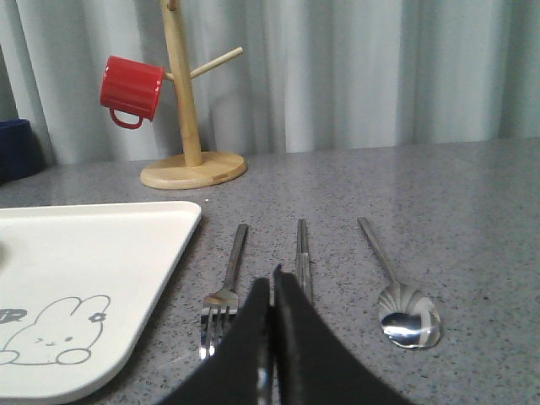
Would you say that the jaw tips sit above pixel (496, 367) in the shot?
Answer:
Yes.
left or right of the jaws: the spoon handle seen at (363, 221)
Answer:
Right, I think.
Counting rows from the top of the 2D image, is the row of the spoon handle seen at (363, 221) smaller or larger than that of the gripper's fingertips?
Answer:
The row number is smaller for the spoon handle seen at (363, 221).
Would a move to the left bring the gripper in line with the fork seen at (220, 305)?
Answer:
yes
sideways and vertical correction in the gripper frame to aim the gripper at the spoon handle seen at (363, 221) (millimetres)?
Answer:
It's 89mm right and 98mm down.
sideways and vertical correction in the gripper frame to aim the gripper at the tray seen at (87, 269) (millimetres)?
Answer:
Move 156mm left and 114mm down.
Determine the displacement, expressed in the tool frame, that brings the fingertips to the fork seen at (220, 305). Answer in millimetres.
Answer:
You'd move 34mm left, 92mm down and 129mm forward.
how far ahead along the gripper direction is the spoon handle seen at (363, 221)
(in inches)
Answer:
About 10.8in.
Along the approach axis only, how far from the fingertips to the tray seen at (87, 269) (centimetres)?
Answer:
20.9cm or so.
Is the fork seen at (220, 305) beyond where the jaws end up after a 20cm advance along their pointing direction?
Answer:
no
